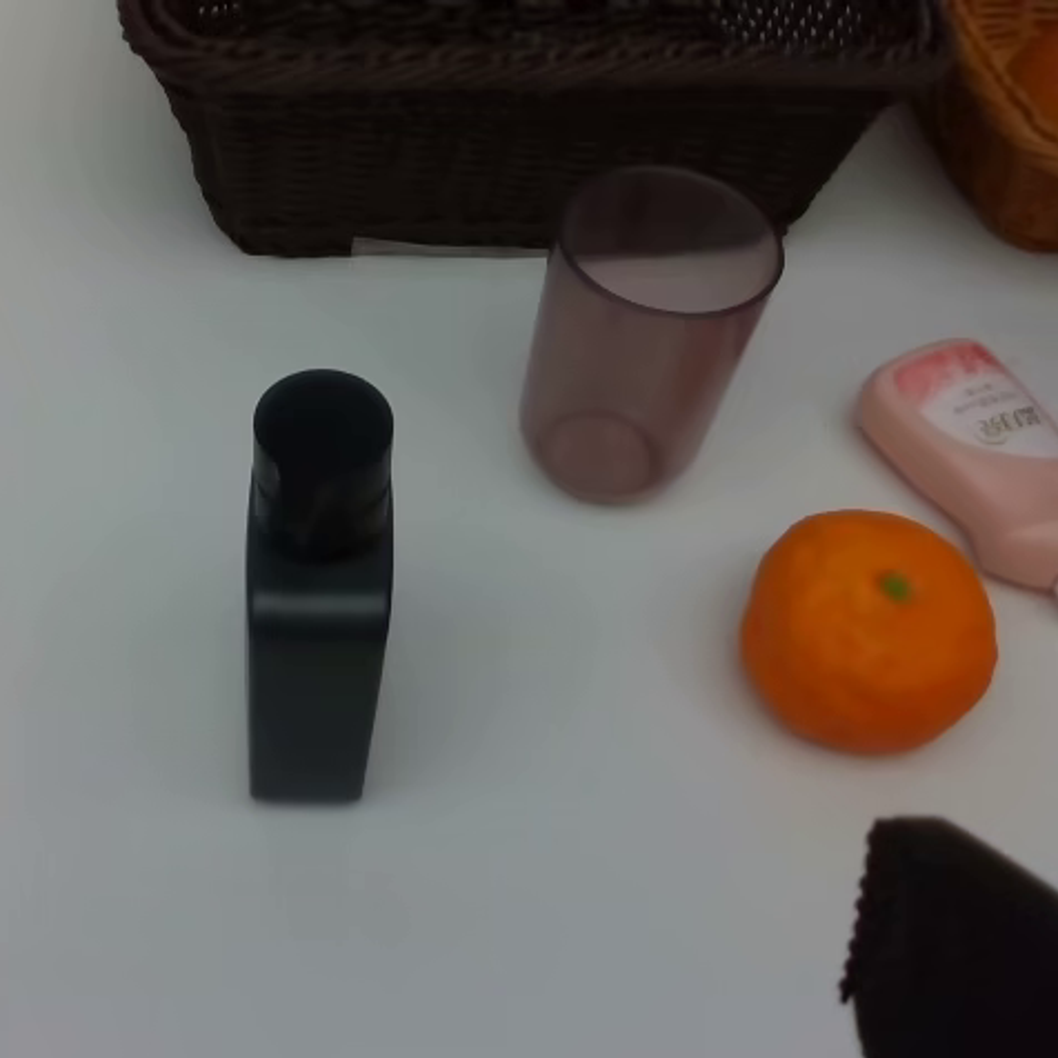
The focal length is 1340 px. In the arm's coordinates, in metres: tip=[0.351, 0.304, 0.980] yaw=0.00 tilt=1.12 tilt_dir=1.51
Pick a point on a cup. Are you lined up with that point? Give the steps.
Cup: at (643, 334)
Spot straight below the gripper: below the image
Error right in the image ~ 0.092 m
Error up in the image ~ 0.239 m
Image right, in the arm's axes = (cos(yaw), sin(yaw)) = (cos(0.00), sin(0.00)) = (1.000, 0.000)
Image up, in the arm's axes = (-sin(yaw), cos(yaw)) = (0.000, 1.000)
Move = error right * image right + error up * image up = 0.092 * (1.000, 0.000) + 0.239 * (0.000, 1.000) = (0.092, 0.239) m
Target = tip + move = (0.351, 0.304) + (0.092, 0.239) = (0.443, 0.543) m
Length of the move = sqrt(0.092**2 + 0.239**2) = 0.256 m
Lined up (within 0.02 m)? 0.256 >= 0.02, so no
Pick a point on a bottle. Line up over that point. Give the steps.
Bottle: at (316, 587)
Spot straight below the gripper: below the image
Error right in the image ~ -0.001 m
Error up in the image ~ 0.128 m
Image right, in the arm's axes = (cos(yaw), sin(yaw)) = (cos(0.00), sin(0.00)) = (1.000, 0.000)
Image up, in the arm's axes = (-sin(yaw), cos(yaw)) = (0.000, 1.000)
Move = error right * image right + error up * image up = -0.001 * (1.000, 0.000) + 0.128 * (0.000, 1.000) = (-0.001, 0.128) m
Target = tip + move = (0.351, 0.304) + (-0.001, 0.128) = (0.350, 0.432) m
Length of the move = sqrt((-0.001)**2 + 0.128**2) = 0.128 m
Lined up to begin with (within 0.02 m)? 0.128 >= 0.02, so no
